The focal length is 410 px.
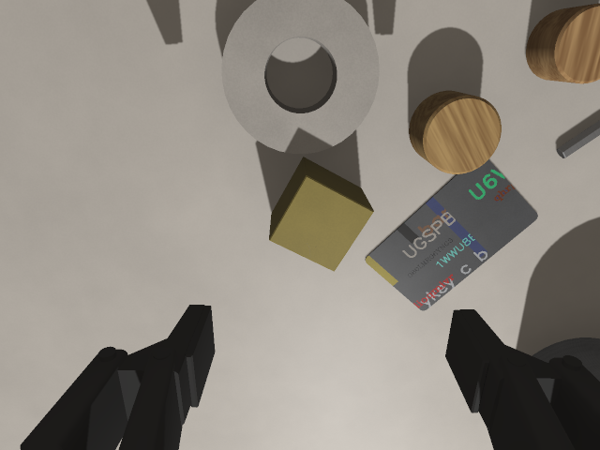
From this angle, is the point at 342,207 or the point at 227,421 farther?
the point at 227,421

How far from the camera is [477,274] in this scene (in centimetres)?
24.5

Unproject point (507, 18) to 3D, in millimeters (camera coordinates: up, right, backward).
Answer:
(96, 97, -192)

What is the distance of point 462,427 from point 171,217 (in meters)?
0.248

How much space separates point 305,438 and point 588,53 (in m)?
0.280

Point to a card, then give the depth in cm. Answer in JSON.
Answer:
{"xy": [452, 235], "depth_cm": 23.4}

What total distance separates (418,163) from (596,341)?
0.172 m

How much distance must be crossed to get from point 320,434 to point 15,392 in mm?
205

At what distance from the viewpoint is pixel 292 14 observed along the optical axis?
17.1 centimetres

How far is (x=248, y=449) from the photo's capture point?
296 millimetres

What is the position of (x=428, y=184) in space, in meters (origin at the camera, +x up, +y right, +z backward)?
(0.022, 0.070, -0.222)

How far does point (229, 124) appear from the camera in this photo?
207 mm

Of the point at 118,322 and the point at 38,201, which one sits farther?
the point at 118,322

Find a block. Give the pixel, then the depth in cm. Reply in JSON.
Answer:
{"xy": [319, 215], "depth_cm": 18.9}

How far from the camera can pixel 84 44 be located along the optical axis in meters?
0.191

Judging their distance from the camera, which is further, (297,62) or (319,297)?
(319,297)

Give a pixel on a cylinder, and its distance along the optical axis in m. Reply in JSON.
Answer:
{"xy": [455, 131], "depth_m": 0.186}

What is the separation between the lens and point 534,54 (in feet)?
0.624

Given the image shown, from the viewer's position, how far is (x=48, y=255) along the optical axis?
23.2 centimetres

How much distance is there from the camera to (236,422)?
28.5cm
